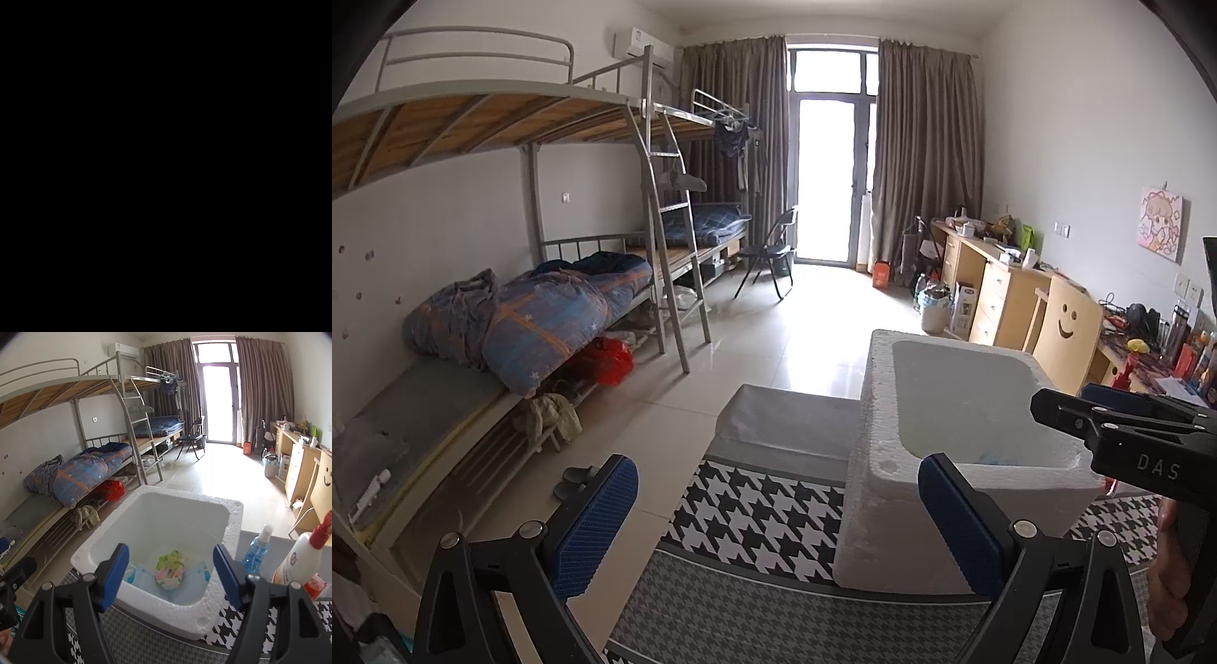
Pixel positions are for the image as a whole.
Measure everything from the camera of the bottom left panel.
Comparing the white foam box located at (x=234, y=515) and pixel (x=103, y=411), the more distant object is pixel (x=103, y=411).
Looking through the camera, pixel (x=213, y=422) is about 3.3 meters away.
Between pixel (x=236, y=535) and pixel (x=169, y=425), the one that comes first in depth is pixel (x=236, y=535).
